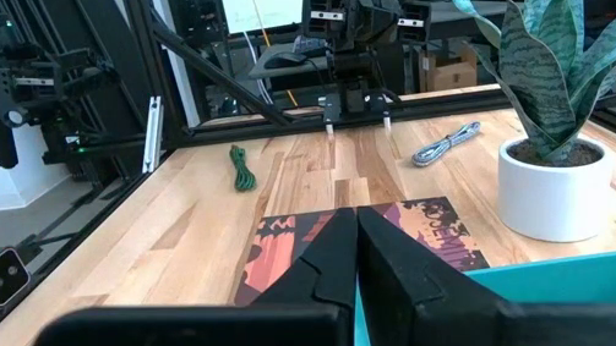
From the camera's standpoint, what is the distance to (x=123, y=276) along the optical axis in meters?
0.422

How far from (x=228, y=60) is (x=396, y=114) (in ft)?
9.910

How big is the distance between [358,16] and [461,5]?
21.2cm

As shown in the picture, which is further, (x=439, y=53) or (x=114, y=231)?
(x=439, y=53)

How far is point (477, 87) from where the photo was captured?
83.3 cm

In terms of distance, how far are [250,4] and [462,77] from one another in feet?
6.113

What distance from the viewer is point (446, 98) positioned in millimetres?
776

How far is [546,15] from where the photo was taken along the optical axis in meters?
0.300

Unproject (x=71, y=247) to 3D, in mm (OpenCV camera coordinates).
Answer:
(-290, 91, 499)

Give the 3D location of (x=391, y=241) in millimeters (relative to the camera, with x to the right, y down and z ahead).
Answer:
(17, 14, 82)

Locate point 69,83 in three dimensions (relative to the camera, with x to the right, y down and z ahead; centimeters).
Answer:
(-43.9, -16.5, 73.2)

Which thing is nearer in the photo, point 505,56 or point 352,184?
point 505,56

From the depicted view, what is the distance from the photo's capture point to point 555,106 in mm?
318

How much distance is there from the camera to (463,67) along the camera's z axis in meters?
3.241

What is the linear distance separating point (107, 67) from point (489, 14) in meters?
0.986

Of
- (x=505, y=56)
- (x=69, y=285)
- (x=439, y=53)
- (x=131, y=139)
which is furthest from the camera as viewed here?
(x=439, y=53)

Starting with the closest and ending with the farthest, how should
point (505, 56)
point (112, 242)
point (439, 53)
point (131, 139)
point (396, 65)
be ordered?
point (505, 56) → point (112, 242) → point (131, 139) → point (396, 65) → point (439, 53)

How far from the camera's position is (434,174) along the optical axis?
52.0 cm

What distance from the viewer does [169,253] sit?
0.448 metres

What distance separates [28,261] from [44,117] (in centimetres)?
42.3

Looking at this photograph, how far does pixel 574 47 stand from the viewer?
1.023 ft

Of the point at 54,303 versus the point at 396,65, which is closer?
the point at 54,303

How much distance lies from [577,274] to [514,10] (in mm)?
185
